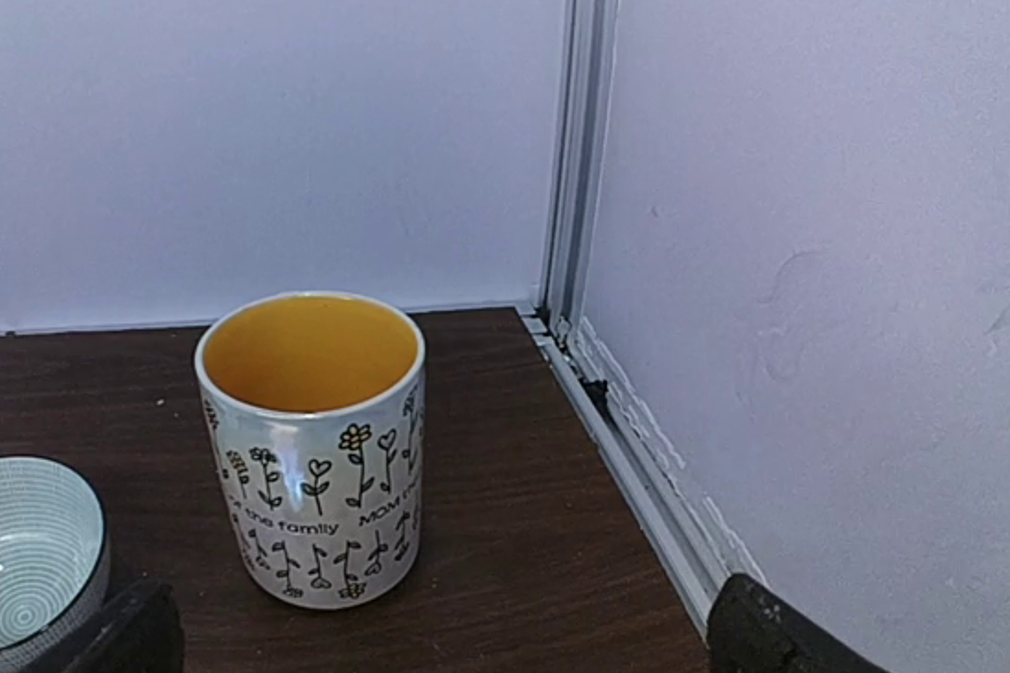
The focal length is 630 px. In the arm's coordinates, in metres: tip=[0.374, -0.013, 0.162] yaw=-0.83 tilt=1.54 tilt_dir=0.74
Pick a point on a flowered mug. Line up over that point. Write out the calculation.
Flowered mug: pixel (309, 377)
Spot straight below the gripper: below the image
Offset right in the image ≈ -0.056 m
Offset up in the image ≈ 0.171 m
Image right, in the arm's axes = (cos(yaw), sin(yaw)) = (cos(-0.83), sin(-0.83)) = (0.675, -0.738)
Image up, in the arm's axes = (-sin(yaw), cos(yaw)) = (0.738, 0.675)
Move = offset right × image right + offset up × image up = -0.056 × (0.675, -0.738) + 0.171 × (0.738, 0.675) = (0.088, 0.157) m
New position = tip + move = (0.374, -0.013) + (0.088, 0.157) = (0.462, 0.144) m
Length of the move = √(0.088² + 0.157²) = 0.180 m
Already lined up (within 0.02 m)? 0.180 ≥ 0.02, so no
